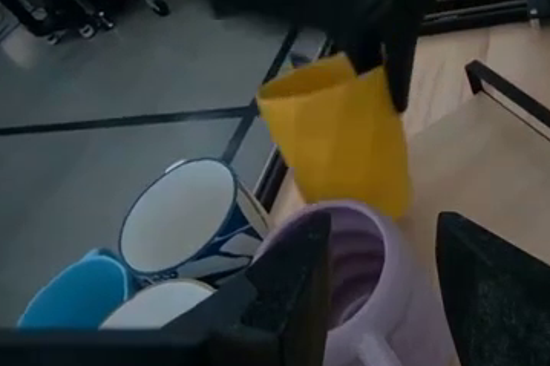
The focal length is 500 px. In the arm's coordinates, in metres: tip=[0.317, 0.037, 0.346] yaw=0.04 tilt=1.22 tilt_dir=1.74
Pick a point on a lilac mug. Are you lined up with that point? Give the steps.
Lilac mug: at (351, 294)
Going straight down, the gripper lands: below the image
Offset right in the image ≈ -0.064 m
Offset up in the image ≈ 0.092 m
Image right, in the arm's axes = (cos(yaw), sin(yaw)) = (cos(0.04), sin(0.04)) = (0.999, 0.040)
Image up, in the arm's axes = (-sin(yaw), cos(yaw)) = (-0.040, 0.999)
Move = offset right · image right + offset up · image up = -0.064 · (0.999, 0.040) + 0.092 · (-0.040, 0.999) = (-0.068, 0.089) m
Goal = tip + move = (0.317, 0.037) + (-0.068, 0.089) = (0.249, 0.126) m
Length of the move = √((-0.068)² + 0.089²) = 0.112 m
Lined up (within 0.02 m)? 0.112 ≥ 0.02, so no
